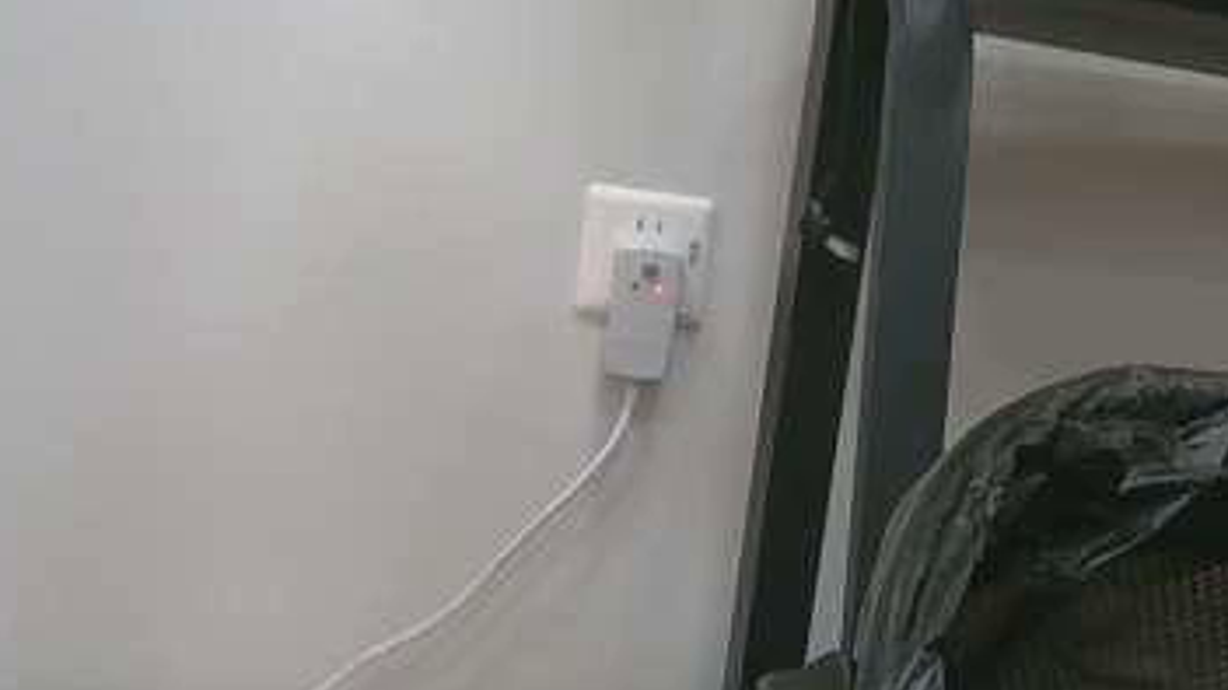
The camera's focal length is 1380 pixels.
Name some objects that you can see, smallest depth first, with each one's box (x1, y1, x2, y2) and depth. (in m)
1. white power adapter: [602, 249, 686, 382]; 0.888 m
2. white wall outlet: [574, 182, 714, 326]; 0.902 m

